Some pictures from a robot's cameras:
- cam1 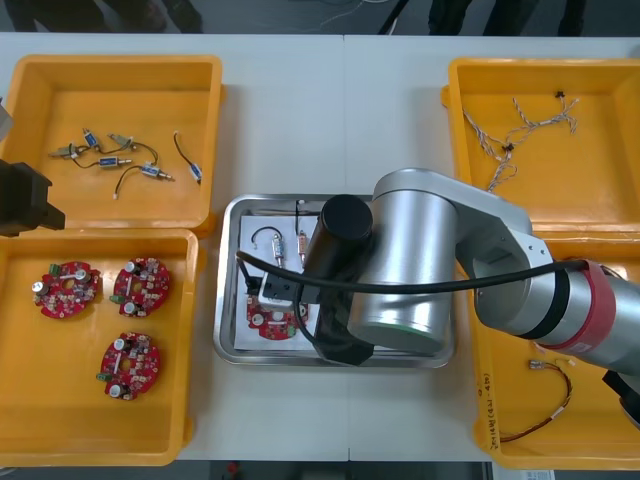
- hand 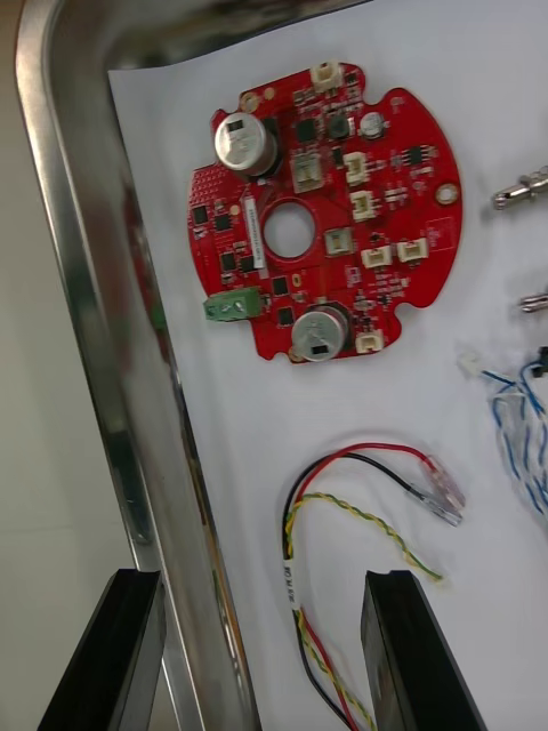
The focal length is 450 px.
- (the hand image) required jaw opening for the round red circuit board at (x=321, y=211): 9 centimetres
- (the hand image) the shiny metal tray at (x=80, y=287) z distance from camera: 14 centimetres
